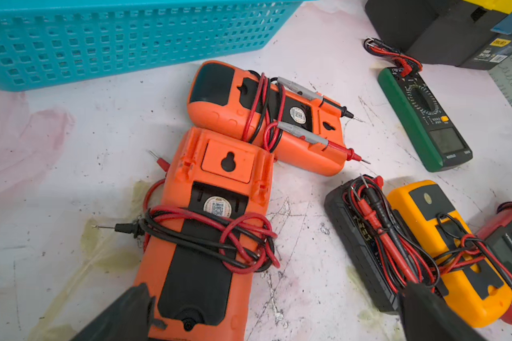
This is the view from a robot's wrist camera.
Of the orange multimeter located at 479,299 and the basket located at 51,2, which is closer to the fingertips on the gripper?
basket
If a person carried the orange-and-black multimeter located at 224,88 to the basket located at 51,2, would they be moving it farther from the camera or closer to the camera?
closer
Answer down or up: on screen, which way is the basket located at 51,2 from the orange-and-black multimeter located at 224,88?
up
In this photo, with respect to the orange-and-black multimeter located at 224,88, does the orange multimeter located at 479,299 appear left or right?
right
